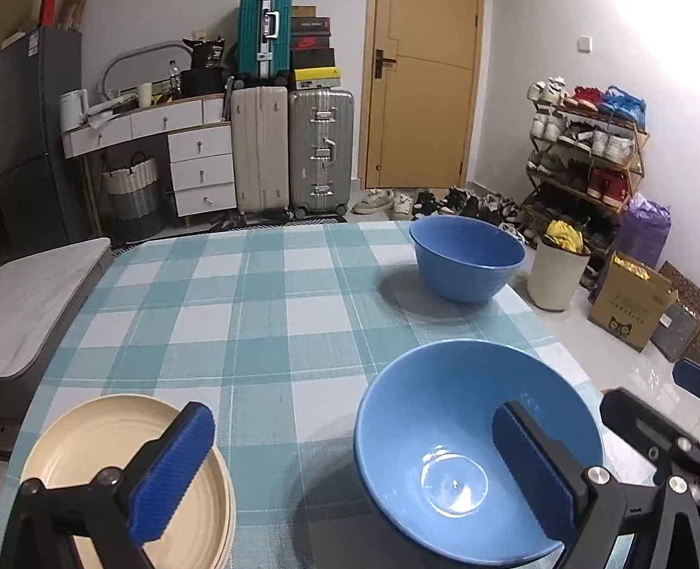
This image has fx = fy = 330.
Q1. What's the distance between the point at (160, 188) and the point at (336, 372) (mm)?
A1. 1818 millimeters

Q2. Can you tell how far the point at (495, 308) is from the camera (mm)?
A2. 440 millimeters

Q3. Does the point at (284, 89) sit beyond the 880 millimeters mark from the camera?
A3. Yep

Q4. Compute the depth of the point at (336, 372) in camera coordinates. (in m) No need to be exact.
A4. 0.33 meters

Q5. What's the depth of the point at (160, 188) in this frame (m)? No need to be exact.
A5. 1.64 meters

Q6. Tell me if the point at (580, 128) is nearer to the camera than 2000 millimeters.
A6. Yep

